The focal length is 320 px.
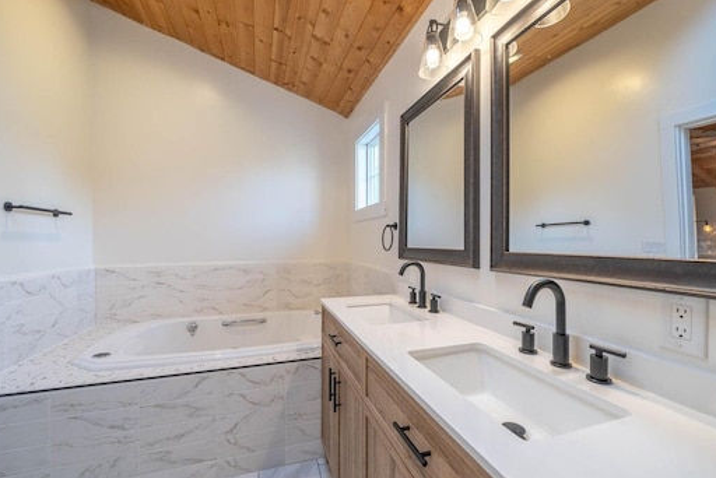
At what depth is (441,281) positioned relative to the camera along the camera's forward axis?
4.99 ft

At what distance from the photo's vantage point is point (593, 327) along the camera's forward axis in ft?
2.62

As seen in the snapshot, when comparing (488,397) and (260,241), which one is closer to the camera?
(488,397)

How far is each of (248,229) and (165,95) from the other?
4.11 feet

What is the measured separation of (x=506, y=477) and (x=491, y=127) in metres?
1.06

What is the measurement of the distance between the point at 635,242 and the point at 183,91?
3174 millimetres

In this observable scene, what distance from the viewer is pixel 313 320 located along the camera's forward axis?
111 inches

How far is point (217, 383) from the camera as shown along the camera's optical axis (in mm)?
1702

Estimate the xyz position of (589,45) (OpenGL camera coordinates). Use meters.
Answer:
(0.64, 0.53, -0.86)

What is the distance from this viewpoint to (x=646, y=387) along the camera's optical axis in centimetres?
66

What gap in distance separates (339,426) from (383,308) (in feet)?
1.89

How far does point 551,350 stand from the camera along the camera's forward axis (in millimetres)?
889

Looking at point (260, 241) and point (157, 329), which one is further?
point (260, 241)

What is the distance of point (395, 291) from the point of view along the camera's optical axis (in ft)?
6.60

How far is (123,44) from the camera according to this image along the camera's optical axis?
2.65 meters

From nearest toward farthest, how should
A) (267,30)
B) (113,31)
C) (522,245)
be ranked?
(522,245)
(267,30)
(113,31)

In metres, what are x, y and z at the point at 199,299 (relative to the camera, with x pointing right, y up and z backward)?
(-1.31, -0.51, -2.77)

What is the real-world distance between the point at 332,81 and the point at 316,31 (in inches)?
22.9

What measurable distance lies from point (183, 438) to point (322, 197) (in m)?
2.10

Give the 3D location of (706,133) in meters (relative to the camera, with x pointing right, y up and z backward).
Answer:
(0.67, 0.20, -0.59)

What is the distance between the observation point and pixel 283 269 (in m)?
2.99

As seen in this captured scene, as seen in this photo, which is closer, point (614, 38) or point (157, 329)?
point (614, 38)

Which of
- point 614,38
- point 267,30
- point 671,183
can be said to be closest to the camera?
point 671,183
